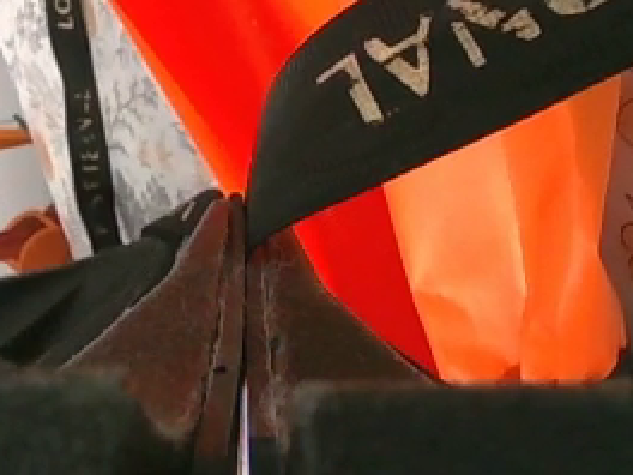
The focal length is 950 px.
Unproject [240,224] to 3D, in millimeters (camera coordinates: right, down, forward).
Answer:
(-11, -2, 133)

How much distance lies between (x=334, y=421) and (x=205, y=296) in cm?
6.9

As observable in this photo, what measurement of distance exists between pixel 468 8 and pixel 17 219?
706 mm

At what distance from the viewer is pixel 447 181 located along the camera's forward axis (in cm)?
18.5

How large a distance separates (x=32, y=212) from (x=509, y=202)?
2.182ft

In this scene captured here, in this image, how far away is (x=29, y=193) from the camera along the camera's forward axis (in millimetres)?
780

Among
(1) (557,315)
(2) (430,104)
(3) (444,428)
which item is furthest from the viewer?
(1) (557,315)

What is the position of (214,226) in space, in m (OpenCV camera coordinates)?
(-0.014, -0.002, 0.131)

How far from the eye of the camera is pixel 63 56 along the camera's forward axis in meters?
0.538

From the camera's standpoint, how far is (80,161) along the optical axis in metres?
0.565

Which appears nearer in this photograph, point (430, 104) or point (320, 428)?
point (320, 428)

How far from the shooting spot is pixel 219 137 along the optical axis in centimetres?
25.6

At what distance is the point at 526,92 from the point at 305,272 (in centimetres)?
3.7

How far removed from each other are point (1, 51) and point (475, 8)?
727mm

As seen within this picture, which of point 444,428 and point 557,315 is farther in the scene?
point 557,315

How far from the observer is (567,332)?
7.28 inches

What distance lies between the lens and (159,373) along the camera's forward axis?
8.3cm

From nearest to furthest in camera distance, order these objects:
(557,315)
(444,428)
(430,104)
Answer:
1. (444,428)
2. (430,104)
3. (557,315)

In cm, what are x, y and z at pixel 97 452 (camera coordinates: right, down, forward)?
(-0.8, 0.8, 3.5)

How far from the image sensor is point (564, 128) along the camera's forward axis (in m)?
0.167

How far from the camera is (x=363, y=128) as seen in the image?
4.90 inches

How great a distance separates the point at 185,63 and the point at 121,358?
0.604 ft
